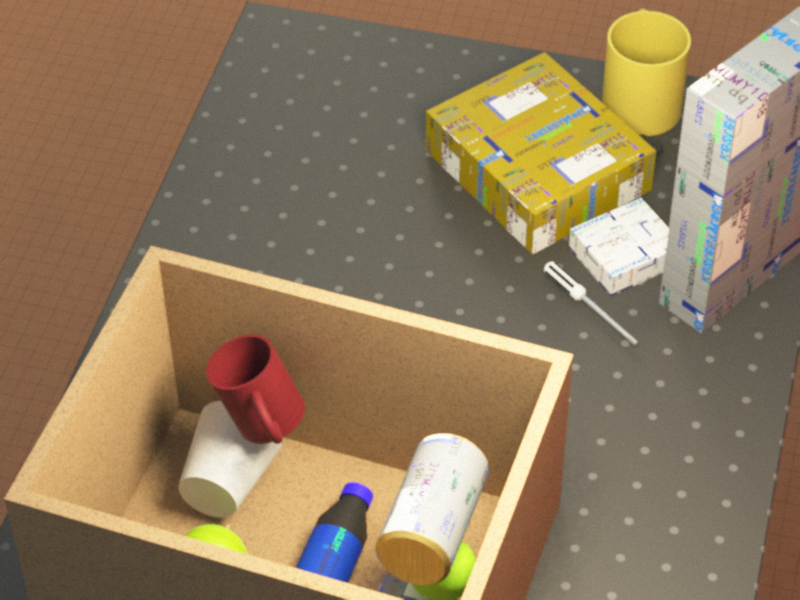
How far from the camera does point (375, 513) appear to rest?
1.973m

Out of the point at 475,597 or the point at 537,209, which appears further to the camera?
the point at 537,209

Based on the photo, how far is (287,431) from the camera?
1.909 meters

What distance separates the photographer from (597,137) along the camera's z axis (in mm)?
2224

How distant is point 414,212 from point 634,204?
23.4 centimetres

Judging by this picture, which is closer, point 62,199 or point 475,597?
point 475,597

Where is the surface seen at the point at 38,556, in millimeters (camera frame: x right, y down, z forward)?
(-306, 217, 1771)

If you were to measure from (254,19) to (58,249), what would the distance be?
28.77 inches

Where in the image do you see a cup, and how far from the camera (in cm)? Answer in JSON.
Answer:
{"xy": [222, 464], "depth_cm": 192.3}

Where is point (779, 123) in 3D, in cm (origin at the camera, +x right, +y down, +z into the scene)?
(35.8, -16.7, 197.2)

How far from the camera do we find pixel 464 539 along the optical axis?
1953 mm

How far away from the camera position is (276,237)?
7.264ft

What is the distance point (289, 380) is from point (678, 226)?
1.403ft

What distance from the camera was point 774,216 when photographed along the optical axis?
2089 millimetres

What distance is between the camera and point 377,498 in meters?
1.985

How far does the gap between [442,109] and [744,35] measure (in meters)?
1.222

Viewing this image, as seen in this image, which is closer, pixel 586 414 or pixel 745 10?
pixel 586 414

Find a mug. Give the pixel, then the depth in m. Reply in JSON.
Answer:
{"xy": [255, 389], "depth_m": 1.865}

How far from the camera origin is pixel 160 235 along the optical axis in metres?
2.217
